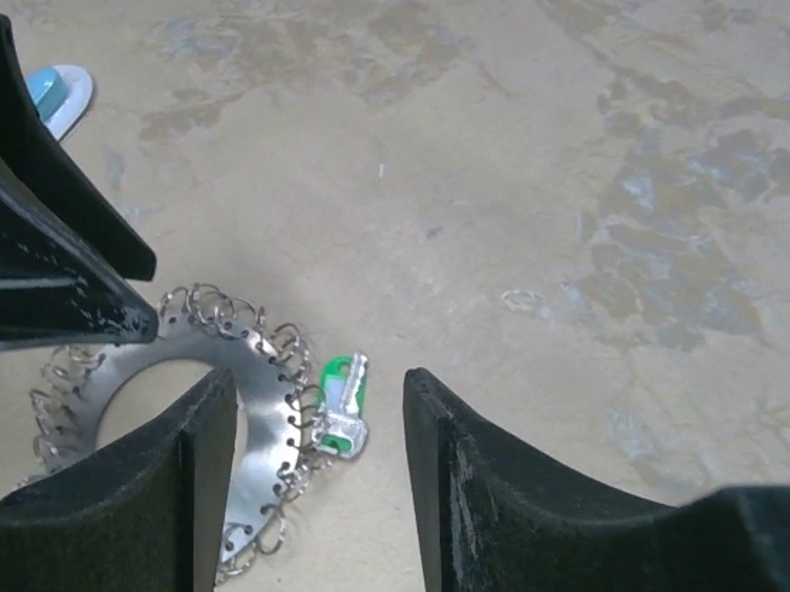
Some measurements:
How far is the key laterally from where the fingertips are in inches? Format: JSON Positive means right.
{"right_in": 0.4}
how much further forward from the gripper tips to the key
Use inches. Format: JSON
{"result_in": 2.4}
